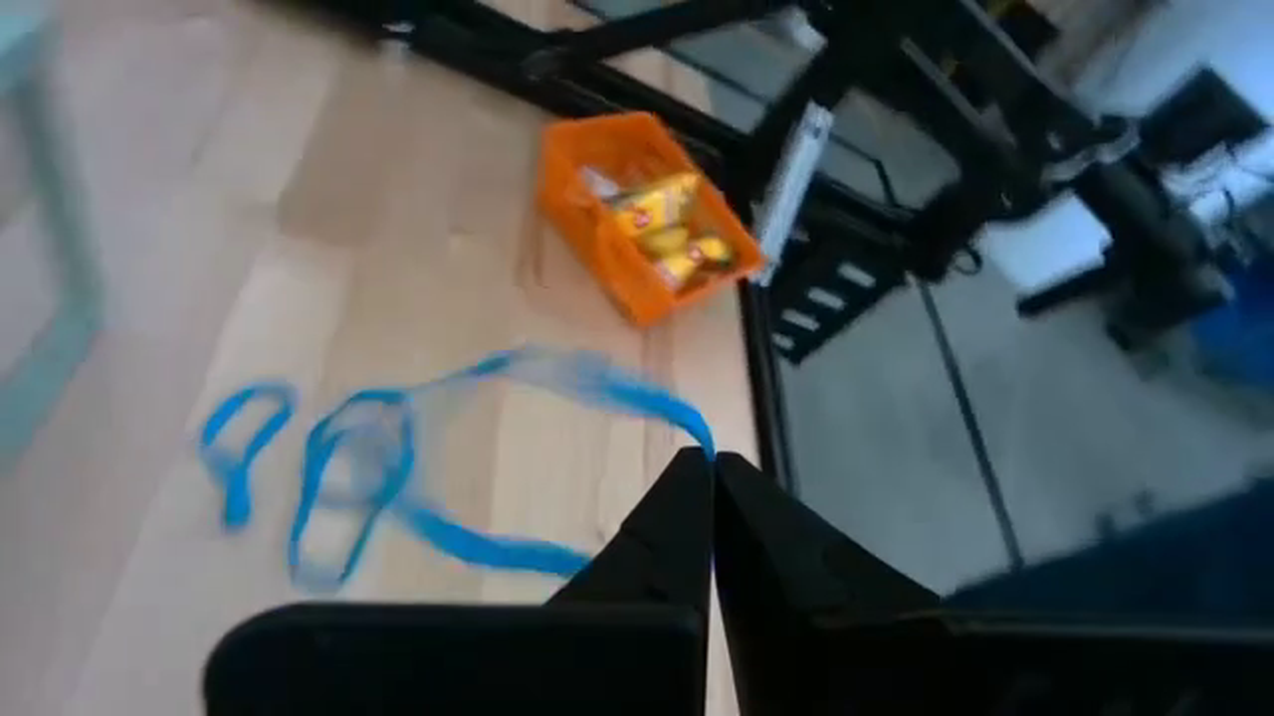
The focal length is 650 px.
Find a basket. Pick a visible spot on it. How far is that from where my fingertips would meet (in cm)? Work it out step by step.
Where the fingertips would meet: pixel (701, 480), depth ~ 11.0 cm
Basket: pixel (622, 146), depth ~ 48.5 cm
Ahead = object depth - fingertip depth = 48.5 - 11.0 = 37.5 cm
Right of the fingertips ~ -2.5 cm
Down from the fingertips ~ -18.6 cm
Straight-line distance = sqrt(ahead**2 + right**2 + down**2) = sqrt(37.5**2 + (-2.5)**2 + (-18.6)**2) = 41.9 cm
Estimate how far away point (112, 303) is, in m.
0.30
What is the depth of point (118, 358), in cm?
29.1
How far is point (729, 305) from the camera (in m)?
0.53
